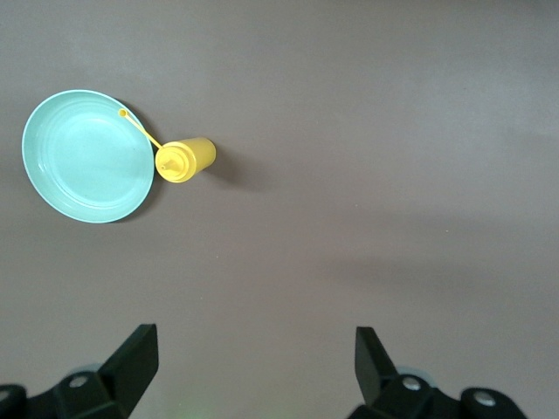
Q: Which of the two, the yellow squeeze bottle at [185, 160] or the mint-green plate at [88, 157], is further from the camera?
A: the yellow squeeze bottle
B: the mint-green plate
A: B
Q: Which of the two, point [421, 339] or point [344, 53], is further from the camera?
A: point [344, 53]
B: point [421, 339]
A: B
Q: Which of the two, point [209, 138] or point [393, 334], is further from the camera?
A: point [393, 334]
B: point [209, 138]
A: A
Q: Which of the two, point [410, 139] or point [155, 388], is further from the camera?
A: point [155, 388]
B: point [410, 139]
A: A
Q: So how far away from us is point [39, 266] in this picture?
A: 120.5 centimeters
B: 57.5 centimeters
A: B
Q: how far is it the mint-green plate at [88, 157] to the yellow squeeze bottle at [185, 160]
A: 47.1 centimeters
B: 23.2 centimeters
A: B
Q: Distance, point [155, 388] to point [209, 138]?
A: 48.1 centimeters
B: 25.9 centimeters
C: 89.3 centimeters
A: A
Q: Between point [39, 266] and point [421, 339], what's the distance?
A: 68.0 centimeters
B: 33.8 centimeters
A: A
